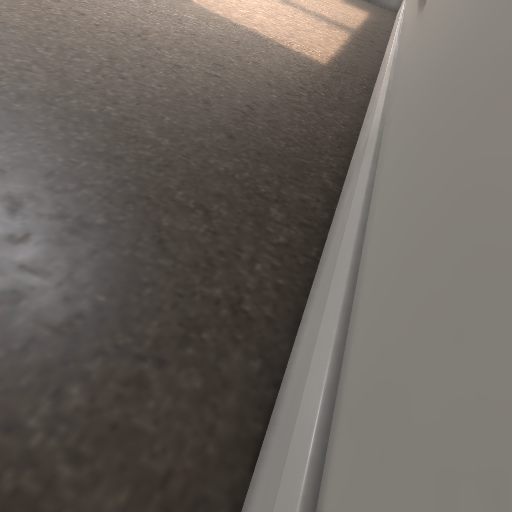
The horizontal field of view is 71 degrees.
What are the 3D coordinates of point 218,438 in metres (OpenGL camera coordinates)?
(-0.026, -0.128, -0.252)

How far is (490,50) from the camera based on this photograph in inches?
7.25

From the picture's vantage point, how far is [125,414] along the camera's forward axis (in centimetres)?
24.8

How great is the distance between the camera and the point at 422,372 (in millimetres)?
112

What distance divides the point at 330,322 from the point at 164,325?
0.147 metres

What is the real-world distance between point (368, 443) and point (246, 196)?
1.228 feet

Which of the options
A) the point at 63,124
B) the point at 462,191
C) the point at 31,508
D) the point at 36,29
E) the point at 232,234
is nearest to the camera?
the point at 462,191

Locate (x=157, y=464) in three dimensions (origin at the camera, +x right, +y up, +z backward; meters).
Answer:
(-0.063, -0.134, -0.232)

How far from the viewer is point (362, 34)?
1.544 meters

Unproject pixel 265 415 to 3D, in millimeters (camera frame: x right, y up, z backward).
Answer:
(7, -121, -272)

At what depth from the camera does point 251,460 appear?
9.76 inches

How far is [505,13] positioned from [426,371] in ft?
0.636

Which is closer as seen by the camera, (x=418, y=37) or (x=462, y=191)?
(x=462, y=191)

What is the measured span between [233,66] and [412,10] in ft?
2.089

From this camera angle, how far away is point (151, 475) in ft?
0.744

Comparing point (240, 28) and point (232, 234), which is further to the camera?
point (240, 28)

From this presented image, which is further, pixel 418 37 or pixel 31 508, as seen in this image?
pixel 418 37

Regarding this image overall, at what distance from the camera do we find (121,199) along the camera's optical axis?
15.85 inches

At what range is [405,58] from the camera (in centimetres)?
62.2

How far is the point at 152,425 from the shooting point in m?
0.247

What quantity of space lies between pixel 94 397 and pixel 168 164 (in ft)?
1.029

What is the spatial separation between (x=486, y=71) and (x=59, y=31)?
0.799 metres

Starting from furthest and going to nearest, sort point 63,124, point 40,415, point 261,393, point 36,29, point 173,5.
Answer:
point 173,5 > point 36,29 > point 63,124 > point 261,393 > point 40,415
